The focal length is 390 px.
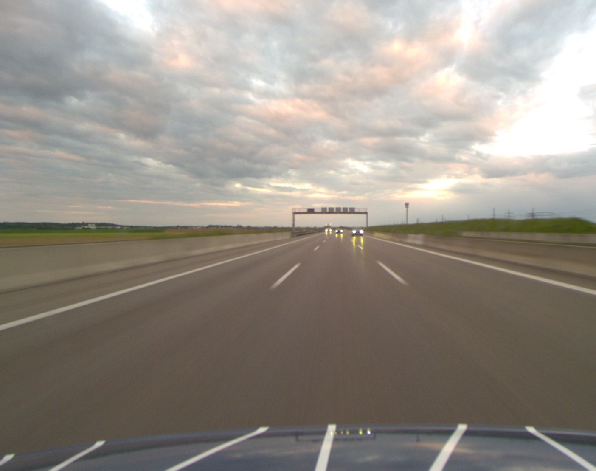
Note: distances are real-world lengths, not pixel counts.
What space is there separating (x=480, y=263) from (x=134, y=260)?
14.9 m

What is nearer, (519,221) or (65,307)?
(65,307)

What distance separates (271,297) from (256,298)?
0.38 metres

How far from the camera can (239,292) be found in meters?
10.5

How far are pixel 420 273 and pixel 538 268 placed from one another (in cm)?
376

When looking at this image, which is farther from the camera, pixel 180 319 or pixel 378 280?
pixel 378 280

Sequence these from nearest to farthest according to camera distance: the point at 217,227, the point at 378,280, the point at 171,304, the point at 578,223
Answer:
the point at 171,304 < the point at 378,280 < the point at 217,227 < the point at 578,223

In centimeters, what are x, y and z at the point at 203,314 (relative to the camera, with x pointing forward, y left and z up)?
(791, 183, -157)

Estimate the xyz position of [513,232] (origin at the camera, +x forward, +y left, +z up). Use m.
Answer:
(52.30, -30.81, 0.40)

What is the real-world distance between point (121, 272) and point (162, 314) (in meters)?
9.81

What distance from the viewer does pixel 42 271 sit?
12.8 m

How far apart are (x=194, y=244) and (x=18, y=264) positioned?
44.7ft

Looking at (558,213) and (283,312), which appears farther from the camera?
(558,213)

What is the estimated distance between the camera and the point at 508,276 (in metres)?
11.1

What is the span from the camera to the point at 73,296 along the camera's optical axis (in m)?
11.0

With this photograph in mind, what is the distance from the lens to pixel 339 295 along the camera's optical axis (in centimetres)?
942

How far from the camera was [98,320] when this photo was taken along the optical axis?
782 cm

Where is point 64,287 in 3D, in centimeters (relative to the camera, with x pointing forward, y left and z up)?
(1302, 731, -163)

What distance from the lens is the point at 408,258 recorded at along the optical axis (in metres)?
18.9

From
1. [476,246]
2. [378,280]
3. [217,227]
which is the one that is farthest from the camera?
[217,227]

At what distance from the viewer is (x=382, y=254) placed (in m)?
22.1

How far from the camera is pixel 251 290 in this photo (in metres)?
10.9

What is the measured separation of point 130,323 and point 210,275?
23.5 ft
